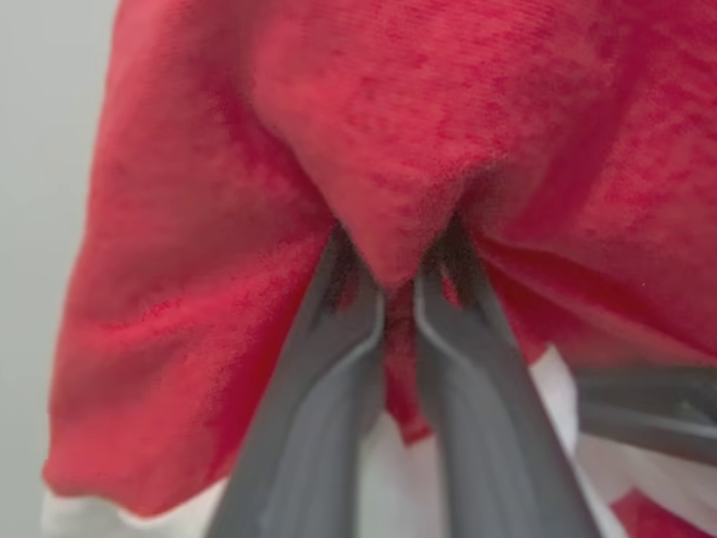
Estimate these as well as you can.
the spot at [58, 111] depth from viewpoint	554 millimetres
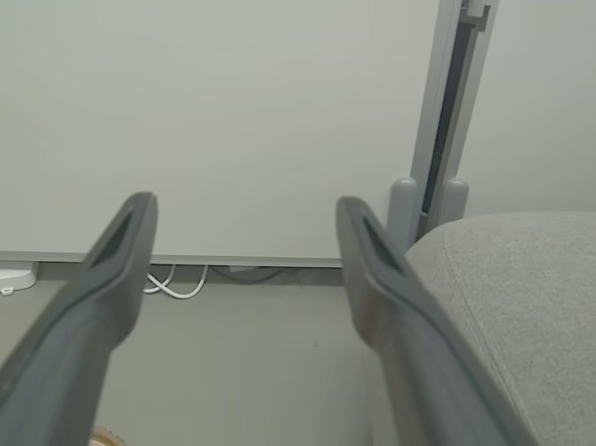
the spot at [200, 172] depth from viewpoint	713 millimetres
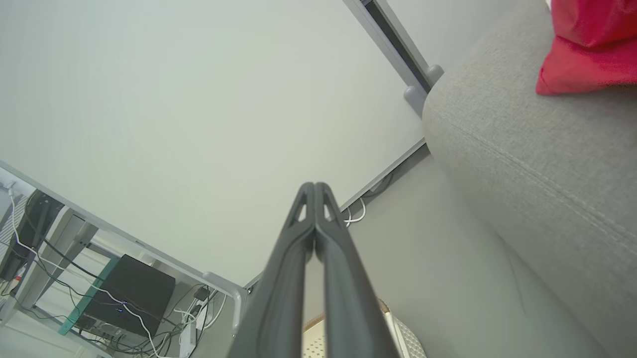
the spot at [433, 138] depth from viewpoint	382 millimetres
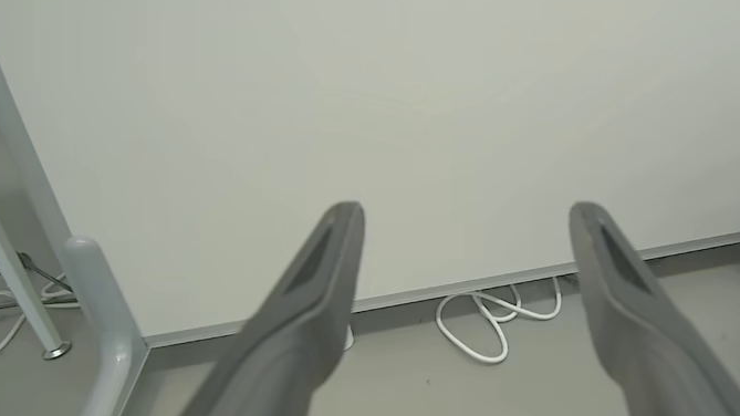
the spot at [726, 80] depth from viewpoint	623 millimetres
